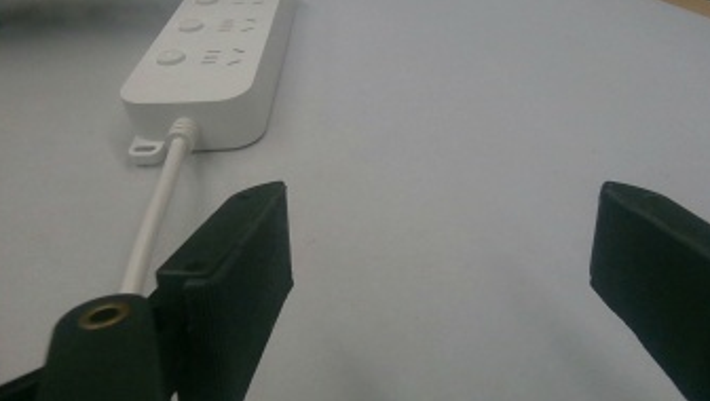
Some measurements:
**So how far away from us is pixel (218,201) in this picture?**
Seen from the camera, pixel (218,201) lies at a depth of 8.7 inches.

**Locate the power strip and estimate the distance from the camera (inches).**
(212,45), 10.6 inches

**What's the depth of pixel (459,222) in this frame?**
Relative to the camera, pixel (459,222) sits at a depth of 8.1 inches.

